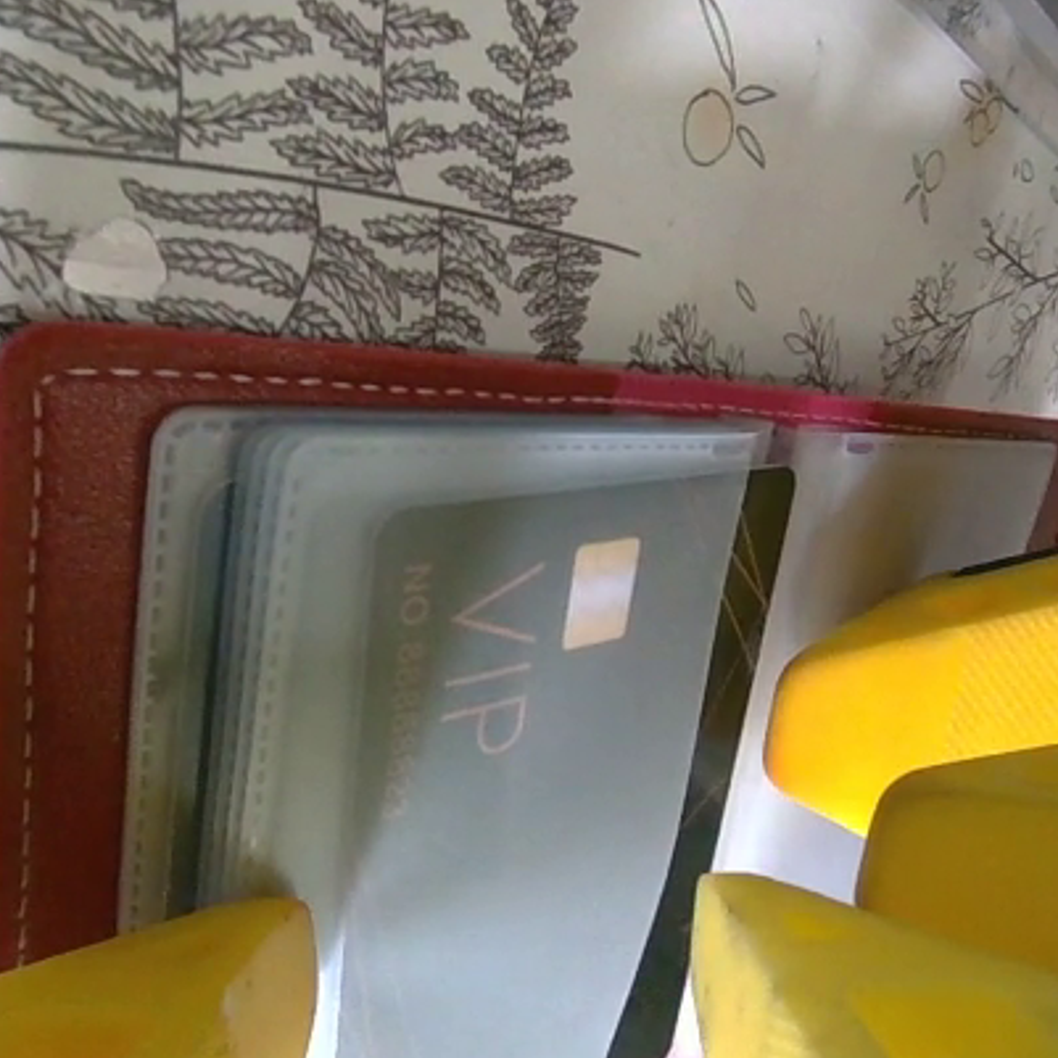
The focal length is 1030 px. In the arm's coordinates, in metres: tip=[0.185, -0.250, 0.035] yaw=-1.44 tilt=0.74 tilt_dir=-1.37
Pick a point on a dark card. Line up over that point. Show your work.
Dark card: at (750, 555)
Going straight down, the gripper lands at: (396, 856)
Offset right in the picture ≈ 0.060 m
Offset up in the picture ≈ 0.015 m
Picture right, in the arm's axes = (cos(yaw), sin(yaw)) = (cos(-1.44), sin(-1.44)) = (0.130, -0.991)
Picture up, in the arm's axes = (-sin(yaw), cos(yaw)) = (0.991, 0.130)
Move = offset right × picture right + offset up × picture up = 0.060 × (0.130, -0.991) + 0.015 × (0.991, 0.130) = (0.023, -0.058) m
Goal = tip + move = (0.185, -0.250) + (0.023, -0.058) = (0.208, -0.308) m
Distance to move = √(0.023² + (-0.058)²) = 0.062 m
Lined up before moving (within 0.02 m)? 0.062 ≥ 0.02, so no
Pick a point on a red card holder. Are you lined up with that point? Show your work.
Red card holder: at (69, 637)
Going straight down, the gripper lands at: (396, 856)
Offset right in the picture ≈ -0.026 m
Offset up in the picture ≈ 0.033 m
Picture right, in the arm's axes = (cos(yaw), sin(yaw)) = (cos(-1.44), sin(-1.44)) = (0.130, -0.991)
Picture up, in the arm's axes = (-sin(yaw), cos(yaw)) = (0.991, 0.130)
Move = offset right × picture right + offset up × picture up = -0.026 × (0.130, -0.991) + 0.033 × (0.991, 0.130) = (0.029, 0.030) m
Goal = tip + move = (0.185, -0.250) + (0.029, 0.030) = (0.214, -0.220) m
Distance to move = √(0.029² + 0.030²) = 0.042 m
Lined up (within 0.02 m)? 0.042 ≥ 0.02, so no
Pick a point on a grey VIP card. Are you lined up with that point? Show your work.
Grey VIP card: at (521, 713)
Going straight down, the gripper lands at: (396, 856)
Offset right in the picture ≈ 0.016 m
Offset up in the picture ≈ 0.010 m
Picture right, in the arm's axes = (cos(yaw), sin(yaw)) = (cos(-1.44), sin(-1.44)) = (0.130, -0.991)
Picture up, in the arm's axes = (-sin(yaw), cos(yaw)) = (0.991, 0.130)
Move = offset right × picture right + offset up × picture up = 0.016 × (0.130, -0.991) + 0.010 × (0.991, 0.130) = (0.012, -0.015) m
Goal = tip + move = (0.185, -0.250) + (0.012, -0.015) = (0.197, -0.265) m
Distance to move = √(0.012² + (-0.015)²) = 0.019 m
Lined up (within 0.02 m)? 0.019 < 0.02, so yes
